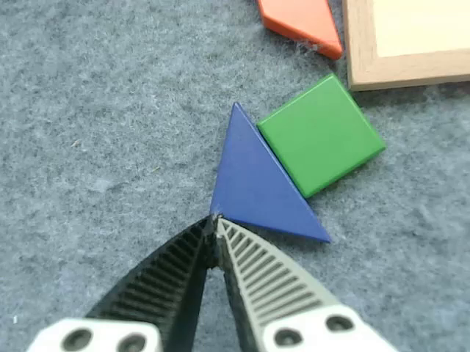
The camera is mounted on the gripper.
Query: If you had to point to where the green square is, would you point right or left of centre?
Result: right
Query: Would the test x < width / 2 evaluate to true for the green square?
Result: no
